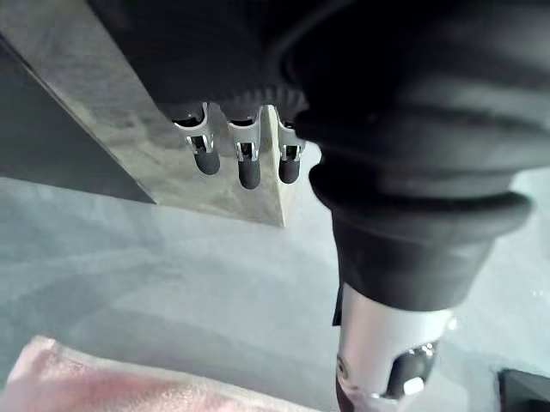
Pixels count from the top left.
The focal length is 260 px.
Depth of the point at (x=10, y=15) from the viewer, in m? 0.108 metres or so.
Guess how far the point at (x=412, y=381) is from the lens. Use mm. Its depth is about 79 millimetres.
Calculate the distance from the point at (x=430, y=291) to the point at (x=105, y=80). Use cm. Roughly 16.7 centimetres.
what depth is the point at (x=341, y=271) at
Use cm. About 7.8 centimetres from the camera.
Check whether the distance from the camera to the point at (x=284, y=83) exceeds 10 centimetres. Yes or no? No
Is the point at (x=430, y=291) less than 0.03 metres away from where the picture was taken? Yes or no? No
